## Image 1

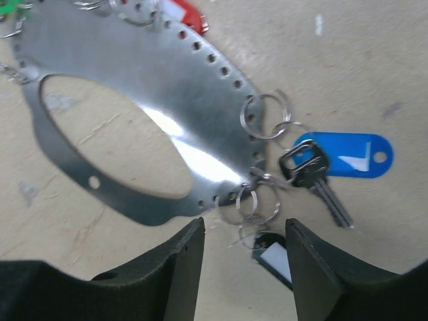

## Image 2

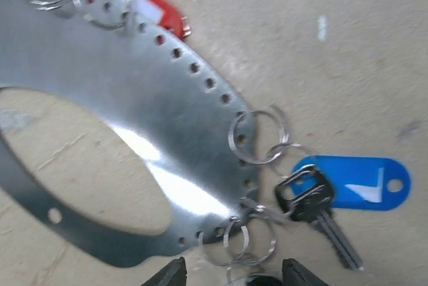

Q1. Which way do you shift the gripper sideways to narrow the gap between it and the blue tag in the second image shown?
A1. right

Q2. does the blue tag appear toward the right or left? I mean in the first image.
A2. right

